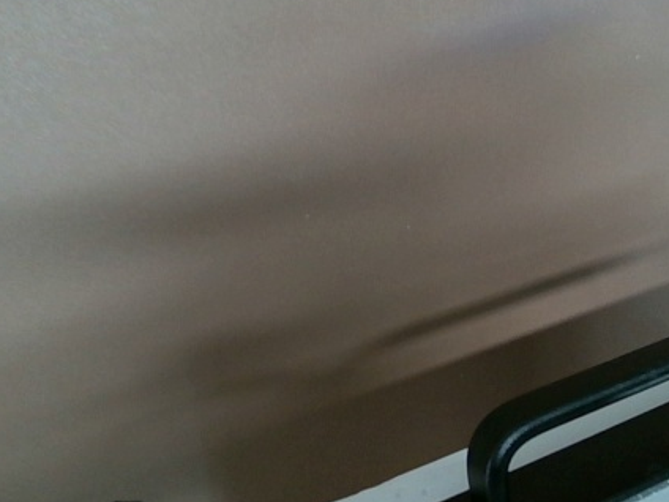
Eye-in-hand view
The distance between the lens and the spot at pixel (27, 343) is 27 cm.
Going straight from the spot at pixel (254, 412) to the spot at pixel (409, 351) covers 9 cm.
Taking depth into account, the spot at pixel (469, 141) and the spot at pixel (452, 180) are 2 cm apart.
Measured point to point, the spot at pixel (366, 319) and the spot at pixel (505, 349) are 9 cm apart.
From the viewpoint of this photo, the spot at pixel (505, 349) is 35 cm away.
